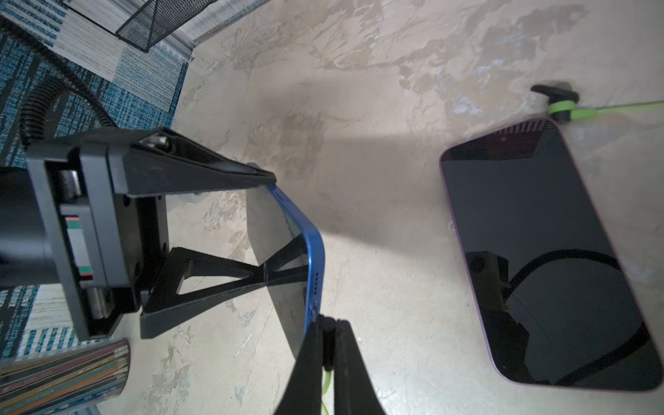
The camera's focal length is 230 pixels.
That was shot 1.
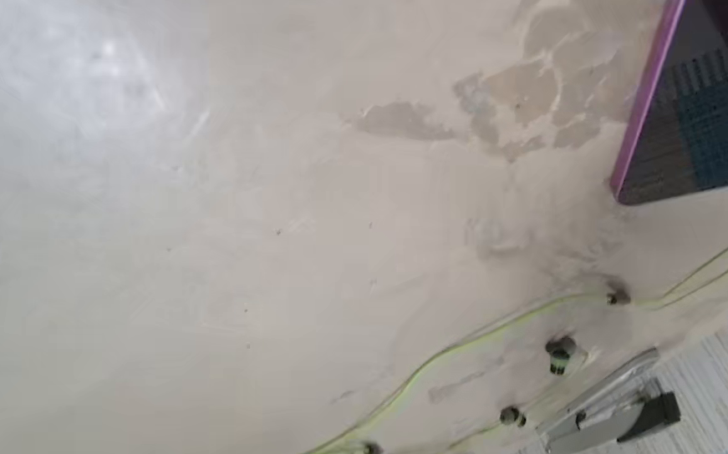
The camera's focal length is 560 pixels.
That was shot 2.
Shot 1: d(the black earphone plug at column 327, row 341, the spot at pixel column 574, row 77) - 224 mm.
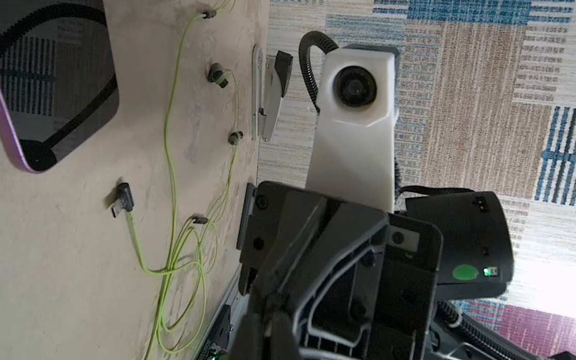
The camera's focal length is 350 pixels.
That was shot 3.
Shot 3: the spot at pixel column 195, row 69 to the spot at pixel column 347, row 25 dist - 380 mm.
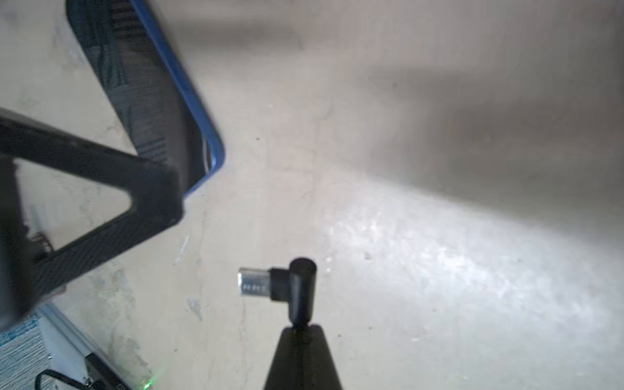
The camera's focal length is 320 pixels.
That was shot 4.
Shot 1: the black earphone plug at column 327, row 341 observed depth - 87 mm.
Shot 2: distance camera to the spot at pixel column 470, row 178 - 184 mm.
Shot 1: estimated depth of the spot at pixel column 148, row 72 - 541 mm.
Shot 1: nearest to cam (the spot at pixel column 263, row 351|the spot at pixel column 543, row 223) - The spot at pixel column 543, row 223.
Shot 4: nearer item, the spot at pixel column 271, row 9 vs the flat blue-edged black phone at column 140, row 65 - The spot at pixel column 271, row 9.
